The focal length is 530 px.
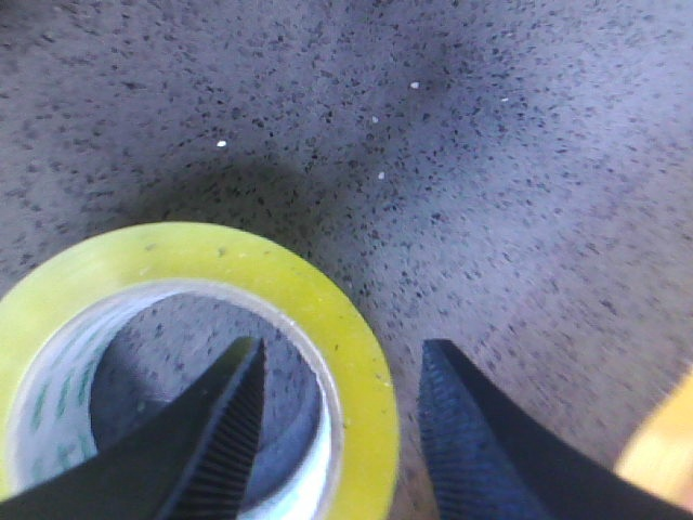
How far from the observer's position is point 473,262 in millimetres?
196

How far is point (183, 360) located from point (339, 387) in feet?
0.270

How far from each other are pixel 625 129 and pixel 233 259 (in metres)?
0.163

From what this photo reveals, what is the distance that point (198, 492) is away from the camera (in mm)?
68

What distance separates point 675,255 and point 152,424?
19.5cm

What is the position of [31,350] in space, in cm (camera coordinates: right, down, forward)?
(-6.8, 2.3, 11.8)

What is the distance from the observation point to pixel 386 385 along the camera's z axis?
117mm

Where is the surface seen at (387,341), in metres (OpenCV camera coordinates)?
(0.016, 0.034, 0.191)

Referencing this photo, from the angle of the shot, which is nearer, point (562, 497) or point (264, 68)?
point (562, 497)

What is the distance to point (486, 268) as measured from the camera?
196 mm

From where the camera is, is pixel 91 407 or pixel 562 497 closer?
pixel 562 497

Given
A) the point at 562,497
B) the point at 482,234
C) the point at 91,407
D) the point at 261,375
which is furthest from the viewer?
the point at 482,234

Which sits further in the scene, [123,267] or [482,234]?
[482,234]

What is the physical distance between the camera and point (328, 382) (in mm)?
117

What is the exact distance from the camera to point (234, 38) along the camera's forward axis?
0.184 metres

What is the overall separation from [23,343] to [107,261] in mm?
25

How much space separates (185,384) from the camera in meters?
0.179

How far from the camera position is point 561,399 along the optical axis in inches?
7.50

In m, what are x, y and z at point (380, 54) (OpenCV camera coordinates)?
(0.013, -0.069, 0.192)

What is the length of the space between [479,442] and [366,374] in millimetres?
42

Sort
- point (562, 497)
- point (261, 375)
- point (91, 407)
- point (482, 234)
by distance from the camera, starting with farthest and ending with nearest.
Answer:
point (482, 234) → point (91, 407) → point (261, 375) → point (562, 497)

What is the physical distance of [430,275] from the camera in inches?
7.62

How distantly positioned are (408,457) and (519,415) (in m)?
0.115
